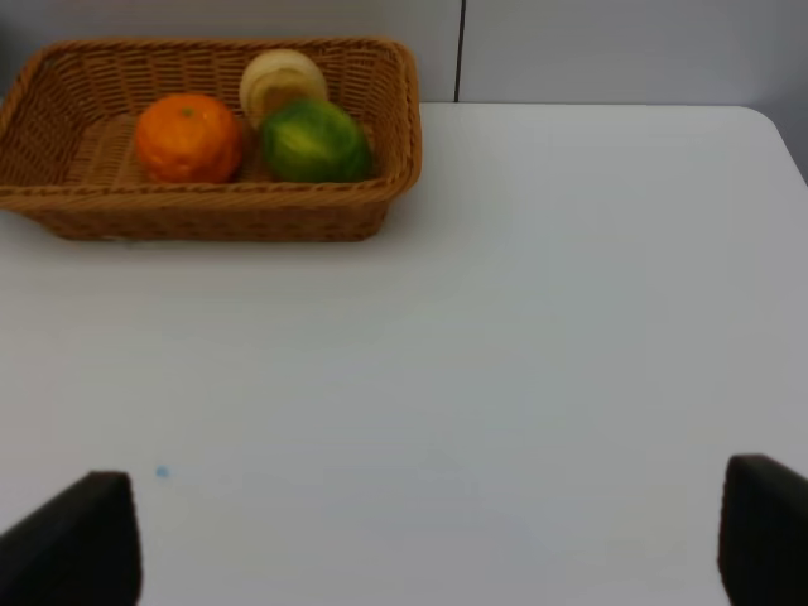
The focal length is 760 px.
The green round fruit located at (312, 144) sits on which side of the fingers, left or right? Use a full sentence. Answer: Relative to my fingers, the green round fruit located at (312, 144) is on my left.
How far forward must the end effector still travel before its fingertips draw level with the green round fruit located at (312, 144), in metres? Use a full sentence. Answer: Counting only the direction the gripper points, the green round fruit located at (312, 144) is ahead of the jaw tips by 0.42 metres.
